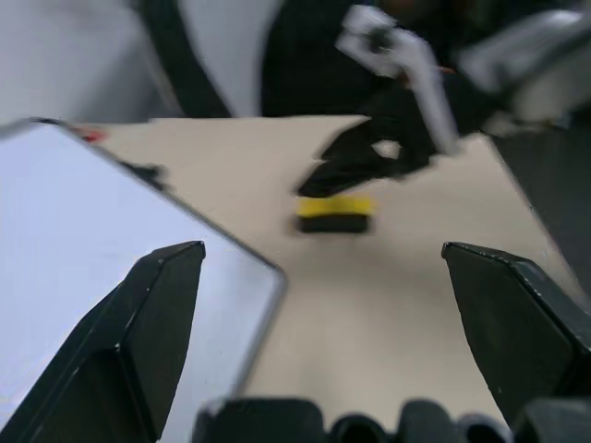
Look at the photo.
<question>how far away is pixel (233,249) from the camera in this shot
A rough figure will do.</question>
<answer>Close to 25 centimetres.</answer>
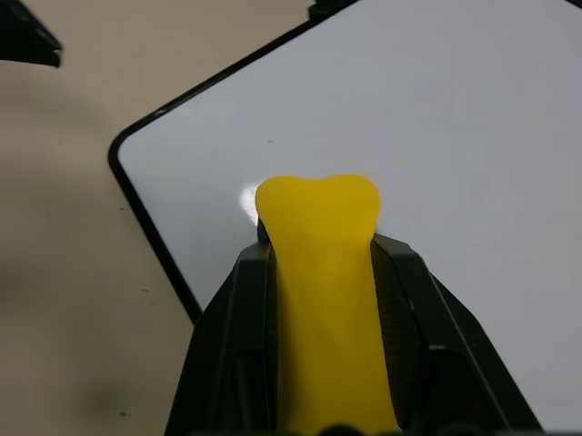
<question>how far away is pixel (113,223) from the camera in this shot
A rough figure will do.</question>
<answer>Close to 14 centimetres.</answer>
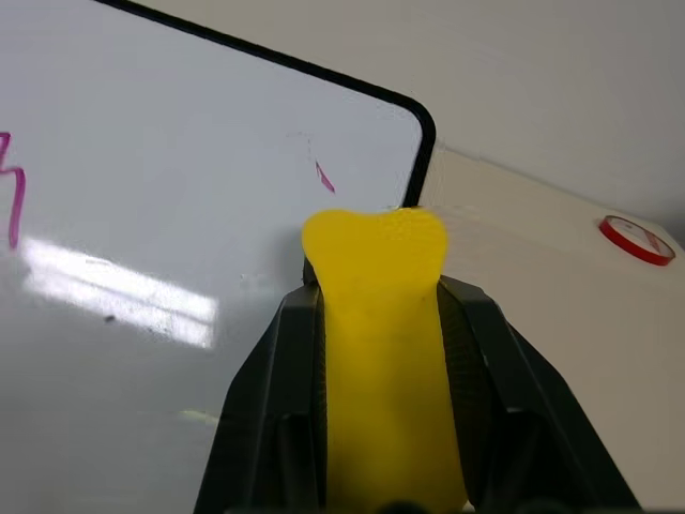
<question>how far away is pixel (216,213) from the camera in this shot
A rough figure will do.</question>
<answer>Close to 13 centimetres.</answer>
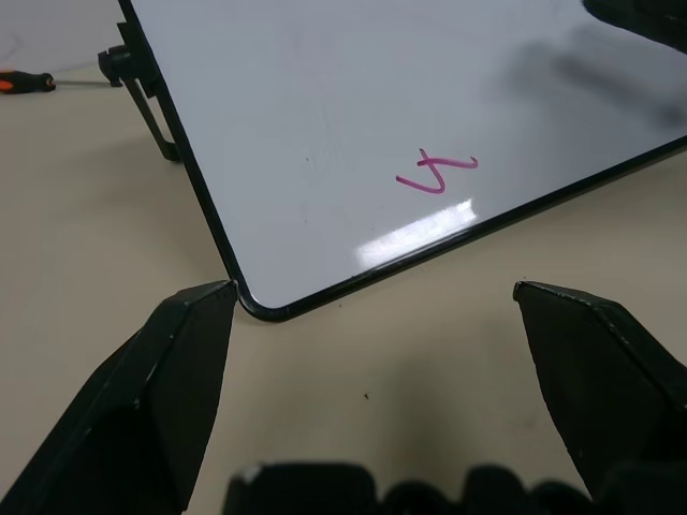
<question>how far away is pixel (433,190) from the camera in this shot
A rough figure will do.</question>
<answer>Close to 18 centimetres.</answer>
